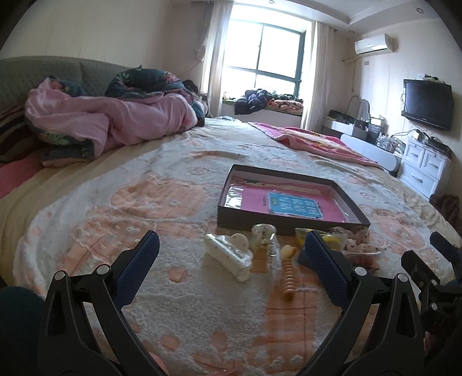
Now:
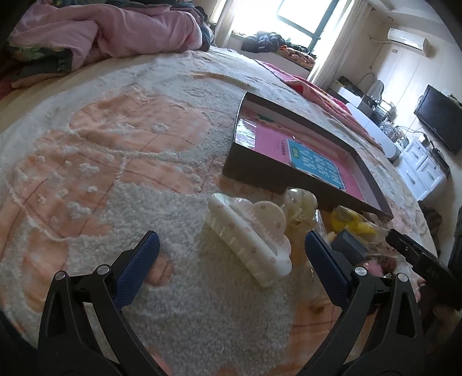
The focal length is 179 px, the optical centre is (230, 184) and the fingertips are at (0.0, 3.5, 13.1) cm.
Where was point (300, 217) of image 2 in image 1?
[263, 240]
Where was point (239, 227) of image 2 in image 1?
[219, 247]
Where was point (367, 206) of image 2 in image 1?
[339, 223]
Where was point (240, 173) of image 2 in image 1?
[229, 224]
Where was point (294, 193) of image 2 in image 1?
[257, 227]
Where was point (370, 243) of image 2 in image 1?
[334, 248]
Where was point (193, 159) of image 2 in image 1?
[198, 220]
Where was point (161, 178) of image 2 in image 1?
[179, 232]
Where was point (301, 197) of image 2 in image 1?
[262, 228]
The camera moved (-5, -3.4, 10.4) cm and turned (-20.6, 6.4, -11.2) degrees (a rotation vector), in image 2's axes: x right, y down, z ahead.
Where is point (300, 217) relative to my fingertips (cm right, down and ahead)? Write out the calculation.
Match in image 1: (263, 240)
Lens distortion: small
Without the rotation = (263, 240) rotated by (20.6, -6.4, 11.2) degrees = (237, 177)
Shift in x = 237 - 300 = -63 px
Pixels from centre = 237 - 230 = 7 px
Depth = (focal length * move right - pixels from centre * move ahead) / shift = (179 * (-5) - 7 * 10.4) / (-63) = (-895 - 72.8) / (-63) = -967.8 / (-63) = 15.4 cm
Right of the camera ~ 6.4 cm
Down from the camera ~ 3.0 cm
Offset = (right, down, depth) - fingertips = (6.4, 3.0, 15.4) - (0.0, 3.5, 13.1) = (6.4, -0.5, 2.3) cm
Would closing now pinch that exact spot? no
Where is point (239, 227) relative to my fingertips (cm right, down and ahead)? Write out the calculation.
Match in image 1: (219, 247)
Lens distortion: too large to triangulate
Depth ~ 11.6 cm
Right of the camera = (x - centre x) * depth / focal length = (239 - 230) * 11.6 / 179 = 0.6 cm
Down from the camera = (y - centre y) * depth / focal length = (227 - 184) * 11.6 / 179 = 2.8 cm
Offset = (right, down, depth) - fingertips = (0.6, 2.8, 11.6) - (0.0, 3.5, 13.1) = (0.6, -0.7, -1.5) cm
Would closing now pinch that exact spot? maybe
